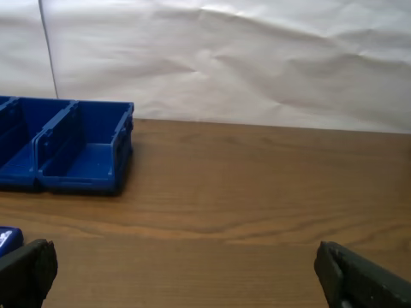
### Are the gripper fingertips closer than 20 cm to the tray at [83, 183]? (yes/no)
no

